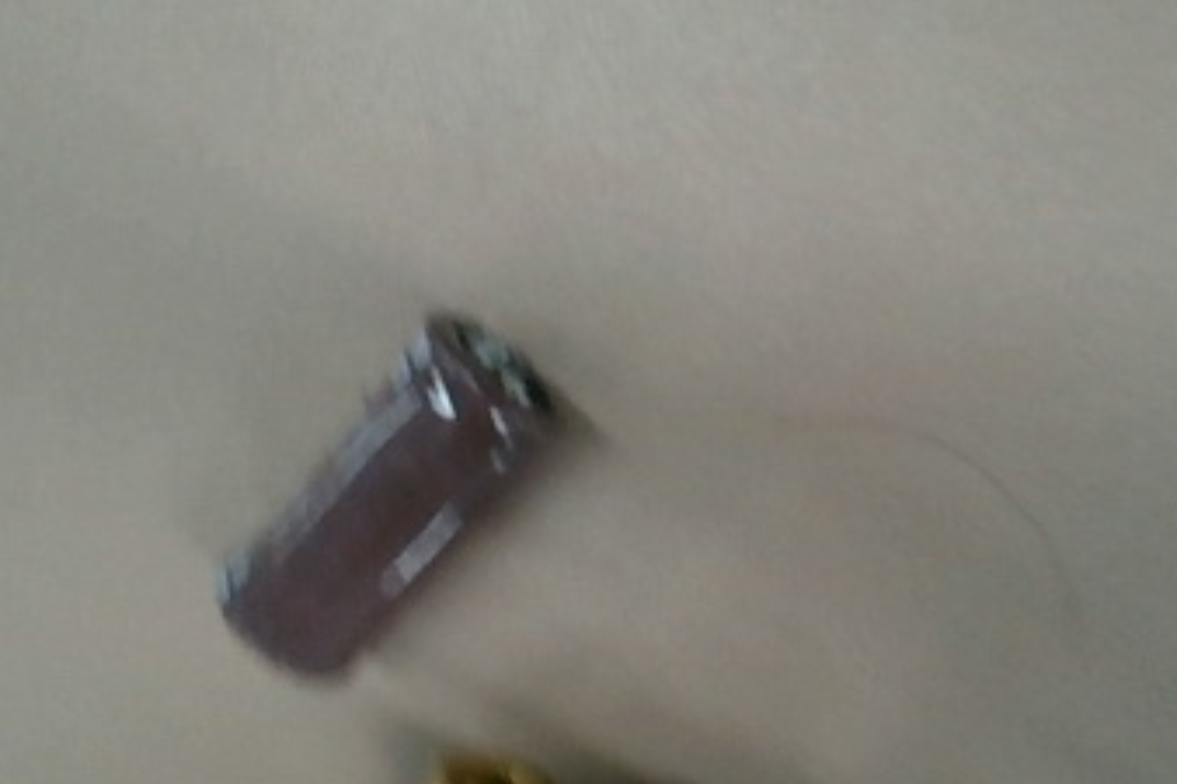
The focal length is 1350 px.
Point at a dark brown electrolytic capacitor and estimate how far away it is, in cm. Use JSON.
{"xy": [450, 433], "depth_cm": 22.2}
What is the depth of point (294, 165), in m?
0.236
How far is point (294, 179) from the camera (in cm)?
23.7
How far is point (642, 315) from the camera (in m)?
0.234
